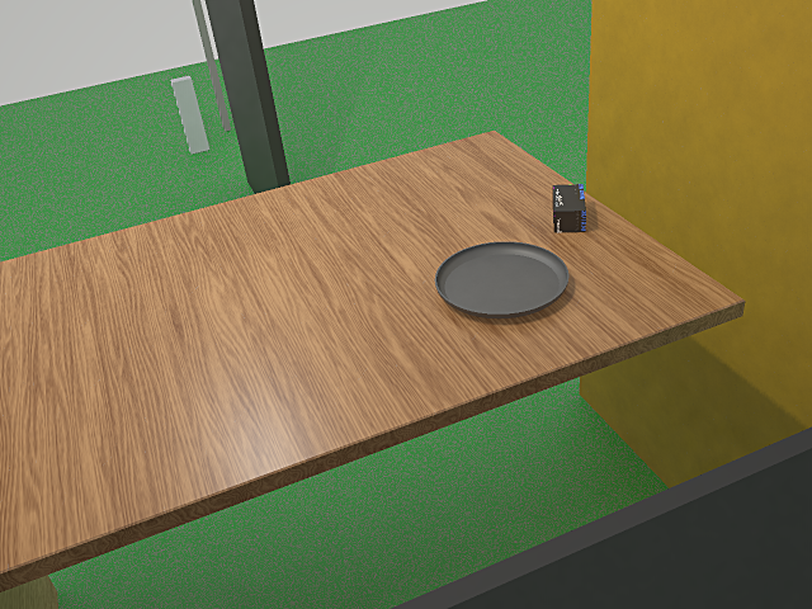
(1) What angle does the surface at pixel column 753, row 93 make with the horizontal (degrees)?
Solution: 90 deg
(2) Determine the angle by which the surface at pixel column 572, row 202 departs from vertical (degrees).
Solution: 90 deg
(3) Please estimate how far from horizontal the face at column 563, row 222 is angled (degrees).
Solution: 90 deg
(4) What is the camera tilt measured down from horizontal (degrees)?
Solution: 34 deg
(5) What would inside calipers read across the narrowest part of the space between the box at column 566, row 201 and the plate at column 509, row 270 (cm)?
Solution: 8 centimetres
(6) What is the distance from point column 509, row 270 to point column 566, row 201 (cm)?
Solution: 18 centimetres
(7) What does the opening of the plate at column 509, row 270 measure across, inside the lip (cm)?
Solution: 19 centimetres
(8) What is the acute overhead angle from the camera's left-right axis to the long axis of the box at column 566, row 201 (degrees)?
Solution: 83 deg
